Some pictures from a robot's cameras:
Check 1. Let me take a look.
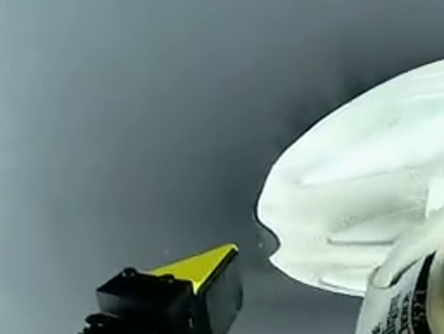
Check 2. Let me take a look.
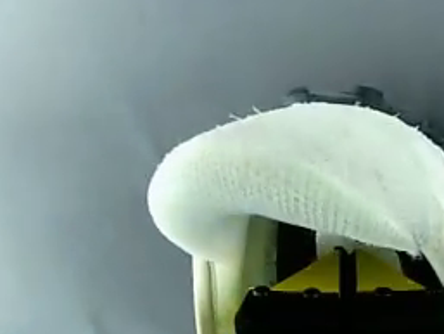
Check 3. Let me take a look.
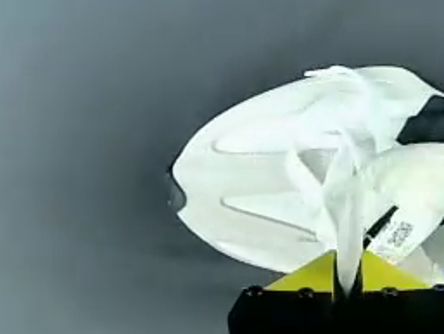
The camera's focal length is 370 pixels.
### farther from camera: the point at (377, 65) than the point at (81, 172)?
No.

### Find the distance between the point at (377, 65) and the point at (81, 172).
Best guess: 21.8 cm.

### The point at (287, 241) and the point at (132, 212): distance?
About 13.9 cm.

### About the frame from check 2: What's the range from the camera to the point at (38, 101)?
The point at (38, 101) sits about 31.0 cm away.

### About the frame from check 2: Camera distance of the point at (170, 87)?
Looks like 21.2 cm.

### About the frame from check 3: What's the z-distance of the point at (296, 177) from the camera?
Estimated at 14.5 cm.

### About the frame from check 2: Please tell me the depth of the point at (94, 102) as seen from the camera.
Somewhere near 25.5 cm.

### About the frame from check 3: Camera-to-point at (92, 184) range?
Looks like 26.1 cm.

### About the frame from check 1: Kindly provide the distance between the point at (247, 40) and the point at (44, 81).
Close to 17.0 cm.

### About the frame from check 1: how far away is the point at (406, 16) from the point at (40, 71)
Estimated: 26.2 cm.

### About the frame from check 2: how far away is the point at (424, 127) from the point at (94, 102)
Straight line: 21.8 cm.

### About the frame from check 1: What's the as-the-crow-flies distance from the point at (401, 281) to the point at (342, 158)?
~6.1 cm

